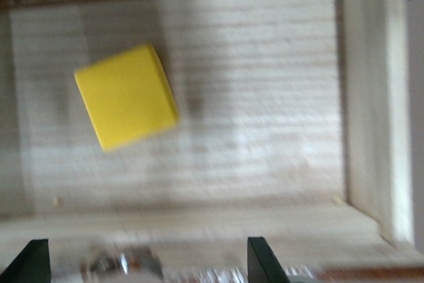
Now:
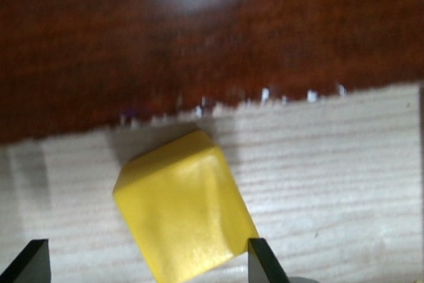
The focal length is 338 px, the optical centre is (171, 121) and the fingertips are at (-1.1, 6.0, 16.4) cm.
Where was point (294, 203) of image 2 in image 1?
[229, 119]
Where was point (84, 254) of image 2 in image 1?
[61, 148]
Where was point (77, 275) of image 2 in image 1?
[55, 165]
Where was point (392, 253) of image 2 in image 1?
[314, 171]
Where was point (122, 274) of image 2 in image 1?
[89, 168]
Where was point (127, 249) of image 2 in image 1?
[94, 146]
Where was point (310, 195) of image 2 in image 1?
[242, 114]
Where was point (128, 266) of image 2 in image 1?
[94, 161]
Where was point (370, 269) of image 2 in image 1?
[295, 185]
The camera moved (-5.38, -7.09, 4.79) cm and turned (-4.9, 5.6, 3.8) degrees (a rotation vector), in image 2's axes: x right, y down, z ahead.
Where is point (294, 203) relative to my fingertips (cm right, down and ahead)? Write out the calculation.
Same point in image 1: (229, 119)
Lens distortion: small
Without the rotation = (229, 119) rotated by (4.9, -5.6, -3.8) degrees = (194, 87)
Parallax in y = 87 - 203 = -116 px
Pixels from centre = 87 - 121 = -34 px
Depth = (focal length * move down - pixels from centre * move ahead) / parallax = (338 * (-7.09) - (-34) * 4.79) / (-116) = (-2396.42 - (-162.86)) / (-116) = -2233.56 / (-116) = 19.3 cm
Right of the camera = (x - centre x) * depth / focal length = (294 - 171) * 19.3 / 338 = 7.0 cm
Down from the camera = (y - centre y) * depth / focal length = (203 - 121) * 19.3 / 338 = 4.7 cm
Offset = (right, down, depth) - fingertips = (7.0, 4.7, 19.3) - (-1.1, 6.0, 16.4) = (8.1, -1.3, 2.9) cm
Between the fingers? no
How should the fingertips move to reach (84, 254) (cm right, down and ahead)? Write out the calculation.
Same point in image 1: (61, 148)
Lens distortion: small
Without the rotation = (61, 148) rotated by (4.9, -5.6, -3.8) degrees = (25, 128)
Parallax in y = 128 - 254 = -126 px
Pixels from centre = 128 - 121 = 7 px
Depth = (focal length * move down - pixels from centre * move ahead) / parallax = (338 * (-7.09) - 7 * 4.79) / (-126) = (-2396.42 - 33.53) / (-126) = -2429.95 / (-126) = 19.3 cm
Right of the camera = (x - centre x) * depth / focal length = (84 - 171) * 19.3 / 338 = -5.0 cm
Down from the camera = (y - centre y) * depth / focal length = (254 - 121) * 19.3 / 338 = 7.6 cm
Offset = (right, down, depth) - fingertips = (-5.0, 7.6, 19.3) - (-1.1, 6.0, 16.4) = (-3.9, 1.6, 2.9) cm
Between the fingers? no
